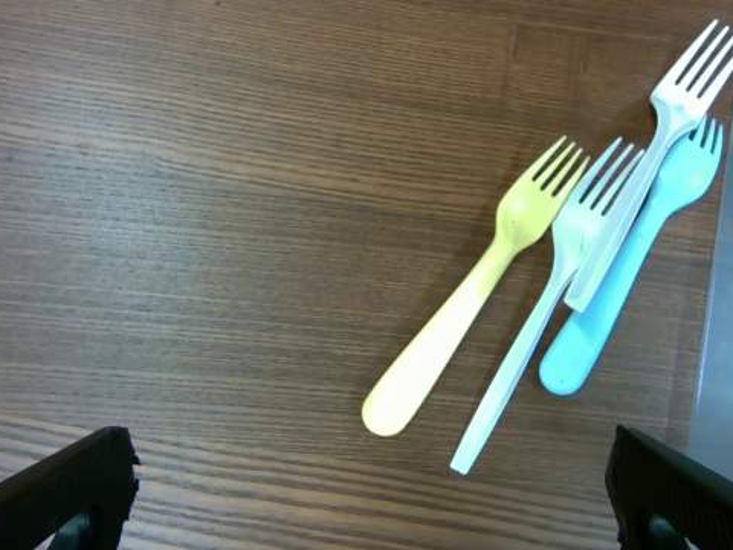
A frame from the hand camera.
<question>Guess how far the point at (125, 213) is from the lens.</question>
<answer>22.6cm.</answer>
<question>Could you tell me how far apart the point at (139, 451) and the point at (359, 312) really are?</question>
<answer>11.6cm.</answer>
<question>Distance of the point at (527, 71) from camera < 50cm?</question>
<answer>Yes.</answer>
